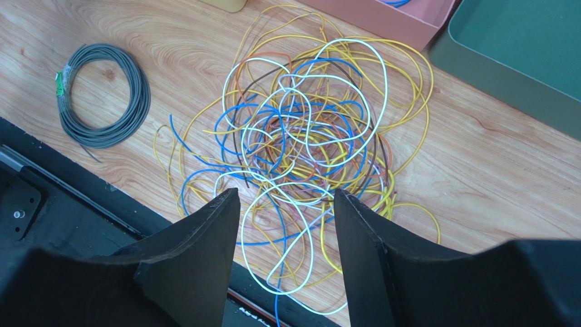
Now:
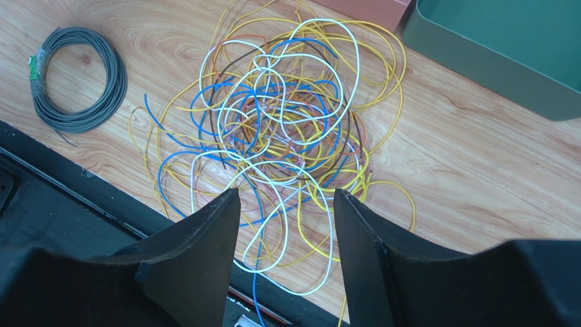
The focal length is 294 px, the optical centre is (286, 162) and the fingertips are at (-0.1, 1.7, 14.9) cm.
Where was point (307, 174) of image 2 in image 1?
[331, 196]
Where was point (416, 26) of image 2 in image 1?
[446, 48]
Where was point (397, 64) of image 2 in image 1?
[424, 84]
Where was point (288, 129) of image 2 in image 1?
[312, 149]
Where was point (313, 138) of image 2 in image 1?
[337, 159]
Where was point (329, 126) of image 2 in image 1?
[355, 148]
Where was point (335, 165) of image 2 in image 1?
[359, 186]
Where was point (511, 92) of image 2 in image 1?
[543, 115]
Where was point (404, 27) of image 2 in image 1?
[432, 46]
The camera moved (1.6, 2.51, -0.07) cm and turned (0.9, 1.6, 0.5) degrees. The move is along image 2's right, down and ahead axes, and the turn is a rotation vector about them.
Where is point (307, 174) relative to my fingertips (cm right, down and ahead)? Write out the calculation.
Same point in image 1: (331, 196)
Lens distortion: small
Corrected for the turn = (331, 196) rotated by (-0.9, -1.6, -0.5) degrees = (323, 200)
Shift in y = 200 − 174 = 26 px
Pixels from centre = 200 − 162 = 38 px
Depth = (focal length × move down − pixels from centre × move ahead) / shift = (294 × 2.51 − 38 × (-0.07)) / 26 = (737.94 − (-2.66)) / 26 = 740.6 / 26 = 28.5 cm
Right of the camera = (x − centre x) × depth / focal length = (307 − 286) × 28.5 / 294 = 2.0 cm
Down from the camera = (y − centre y) × depth / focal length = (174 − 162) × 28.5 / 294 = 1.2 cm
From the fingertips = (right, down, depth) − fingertips = (2.0, 1.2, 28.5) − (-0.1, 1.7, 14.9) = (2.1, -0.5, 13.6) cm
Is that point where the fingertips would close? no
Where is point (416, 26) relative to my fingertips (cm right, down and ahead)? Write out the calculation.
Same point in image 1: (446, 48)
Lens distortion: small
Corrected for the turn = (446, 48) rotated by (-0.9, -1.6, -0.5) degrees = (434, 54)
Shift in y = 54 − 26 = 28 px
Pixels from centre = 54 − 162 = -108 px
Depth = (focal length × move down − pixels from centre × move ahead) / shift = (294 × 2.51 − (-108) × (-0.07)) / 28 = (737.94 − 7.56) / 28 = 730.38 / 28 = 26.1 cm
Right of the camera ≈ 11.7 cm
Down from the camera ≈ -12.3 cm
From the fingertips = (right, down, depth) − fingertips = (11.7, -12.3, 26.1) − (-0.1, 1.7, 14.9) = (11.8, -14.0, 11.2) cm
Is that point where the fingertips would close? no
